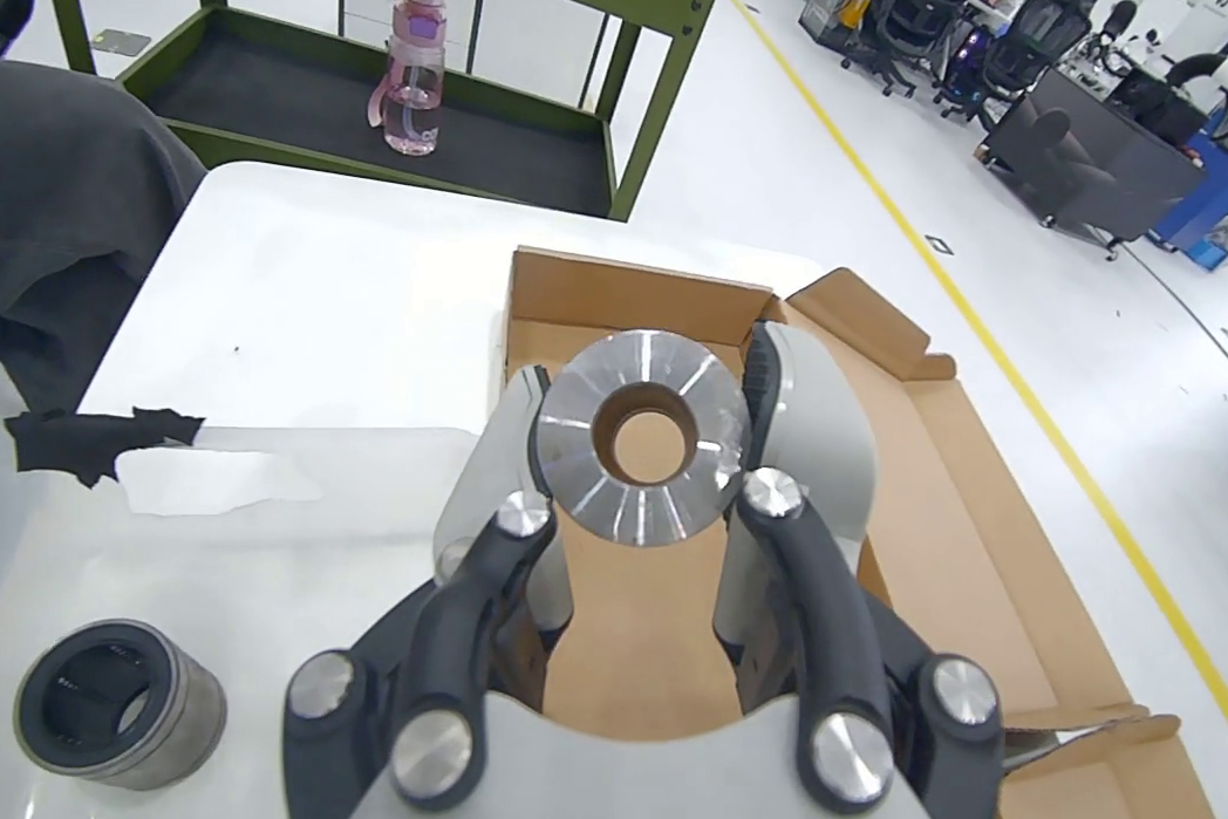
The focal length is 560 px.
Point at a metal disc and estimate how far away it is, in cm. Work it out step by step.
Location: (570, 455)
Opposite edges: (619, 541), (662, 332)
Size in the image = sqrt((662 - 619)**2 + (541 - 332)**2) = 213 px
Physical size ~ 4.2 cm
Distance from the camera = focal length * physical size / size in the image = 560 * 4.2 / 213 = 11.0 cm
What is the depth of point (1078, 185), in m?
3.05
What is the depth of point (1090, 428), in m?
1.88
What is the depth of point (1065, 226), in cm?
339.1
